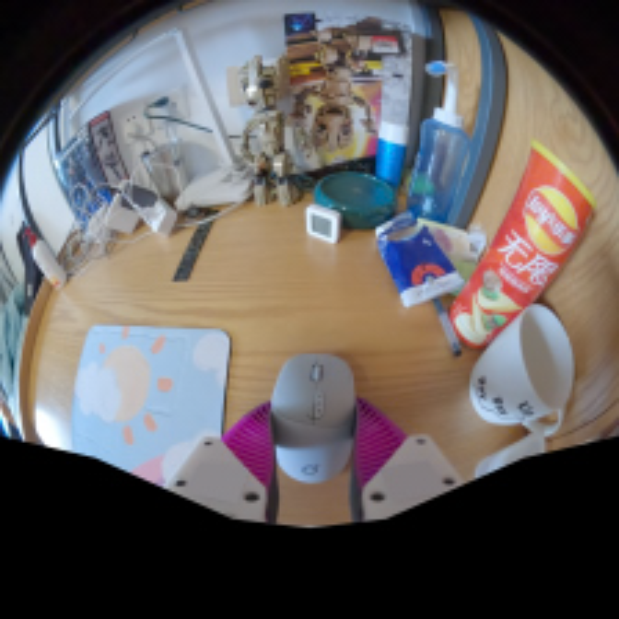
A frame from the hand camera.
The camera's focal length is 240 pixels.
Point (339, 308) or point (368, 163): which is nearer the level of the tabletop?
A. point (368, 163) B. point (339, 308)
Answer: B
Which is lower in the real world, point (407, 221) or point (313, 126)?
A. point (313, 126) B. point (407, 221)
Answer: B
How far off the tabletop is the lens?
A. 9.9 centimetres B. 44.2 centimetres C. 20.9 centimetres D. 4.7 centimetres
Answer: C
